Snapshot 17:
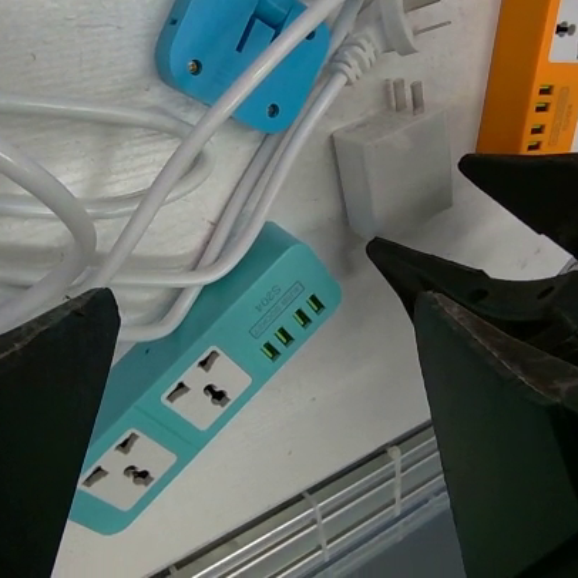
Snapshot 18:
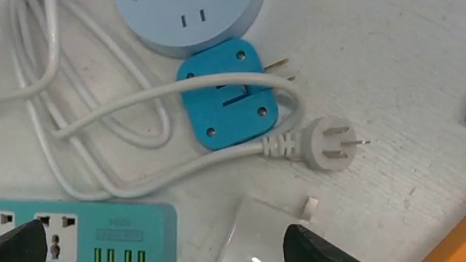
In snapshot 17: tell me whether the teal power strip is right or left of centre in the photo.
left
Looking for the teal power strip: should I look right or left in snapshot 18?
left
